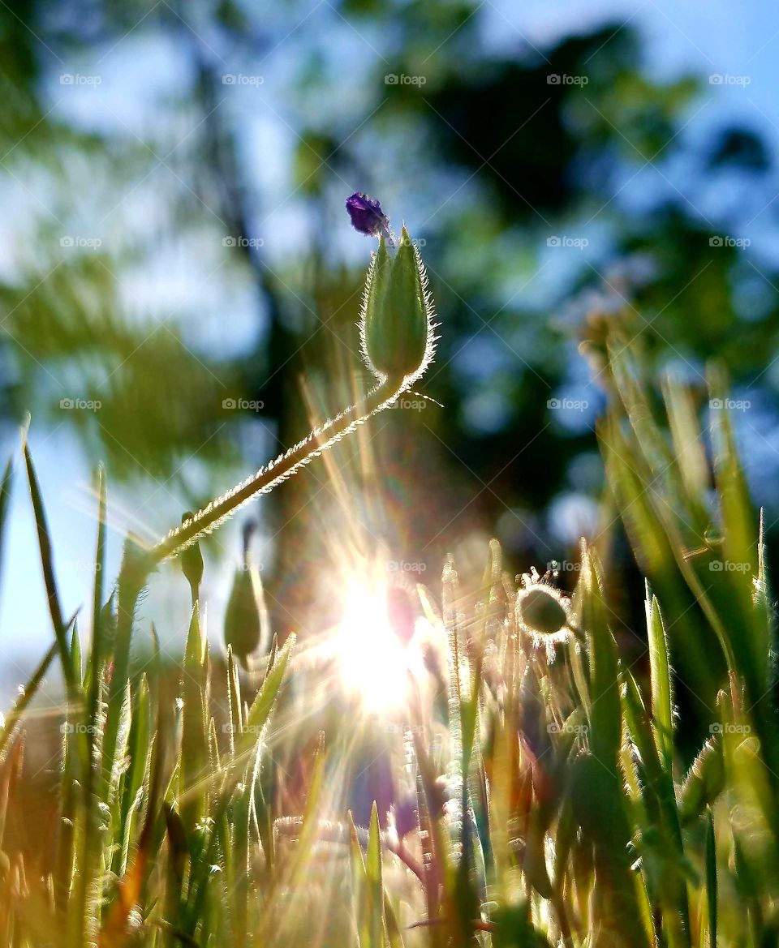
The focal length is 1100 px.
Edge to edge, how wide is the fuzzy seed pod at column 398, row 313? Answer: 6 mm
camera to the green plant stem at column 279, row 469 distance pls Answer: 74 mm
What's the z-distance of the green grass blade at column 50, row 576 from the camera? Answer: 72 mm
